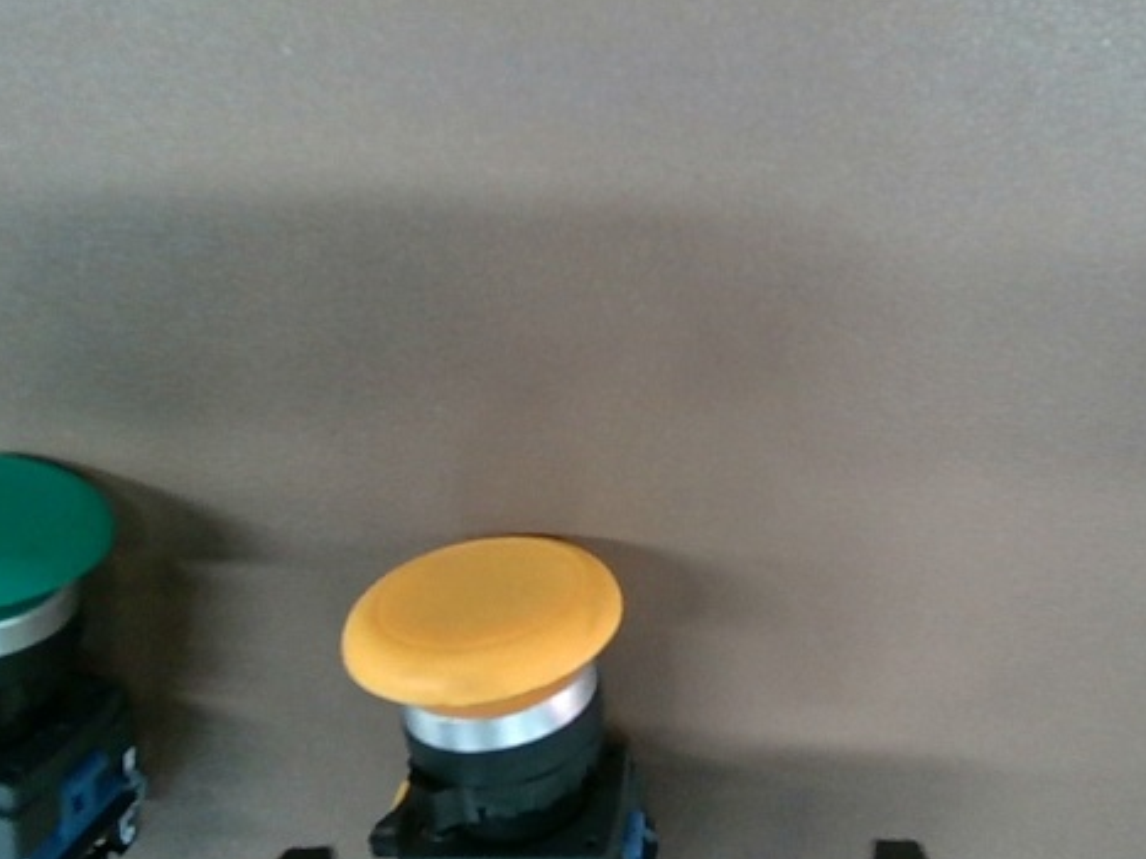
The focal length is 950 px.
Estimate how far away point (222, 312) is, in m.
0.140
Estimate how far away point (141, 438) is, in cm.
14.8
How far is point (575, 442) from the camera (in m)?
0.144
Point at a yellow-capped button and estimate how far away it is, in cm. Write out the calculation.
Position in the image: (477, 627)
Endpoints: (345, 650), (621, 604)
Span in pixels = √((621 − 345)² + (650 − 604)²) = 280 px
Physical span ≈ 3.8 cm
Depth = focal length × physical span ÷ span in pixels = 950 × 3.8 ÷ 280 = 12.9 cm
